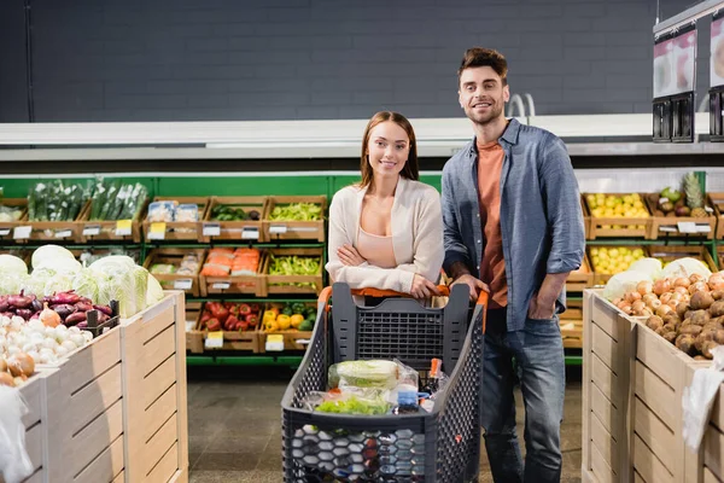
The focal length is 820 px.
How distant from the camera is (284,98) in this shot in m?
8.96

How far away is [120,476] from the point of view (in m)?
3.35

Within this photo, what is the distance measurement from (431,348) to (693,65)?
189 centimetres

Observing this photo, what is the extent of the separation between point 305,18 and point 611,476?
21.0 feet

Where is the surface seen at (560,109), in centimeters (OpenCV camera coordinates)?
(214, -142, 884)

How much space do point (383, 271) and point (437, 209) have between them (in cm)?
32

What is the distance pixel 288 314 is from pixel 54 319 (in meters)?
3.54

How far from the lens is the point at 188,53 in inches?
353

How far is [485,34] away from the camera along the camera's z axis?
346 inches

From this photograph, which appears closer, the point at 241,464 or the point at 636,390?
the point at 636,390

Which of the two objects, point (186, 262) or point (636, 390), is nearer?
point (636, 390)

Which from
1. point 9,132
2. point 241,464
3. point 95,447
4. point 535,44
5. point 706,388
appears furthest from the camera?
point 535,44

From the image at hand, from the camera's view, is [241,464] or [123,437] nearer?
[123,437]

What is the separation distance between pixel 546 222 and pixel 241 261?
12.1ft

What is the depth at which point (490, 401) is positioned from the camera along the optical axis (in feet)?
11.5

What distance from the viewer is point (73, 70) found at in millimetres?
9078

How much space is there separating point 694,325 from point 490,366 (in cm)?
89

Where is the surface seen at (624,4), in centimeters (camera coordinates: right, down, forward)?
(277, -250, 867)

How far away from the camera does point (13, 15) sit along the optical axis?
9039mm

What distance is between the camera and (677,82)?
385 cm

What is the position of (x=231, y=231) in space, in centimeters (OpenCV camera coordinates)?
(-106, -8, 662)

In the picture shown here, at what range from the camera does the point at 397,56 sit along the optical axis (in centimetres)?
888

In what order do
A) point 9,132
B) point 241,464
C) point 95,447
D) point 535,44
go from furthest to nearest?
point 535,44 > point 9,132 > point 241,464 > point 95,447
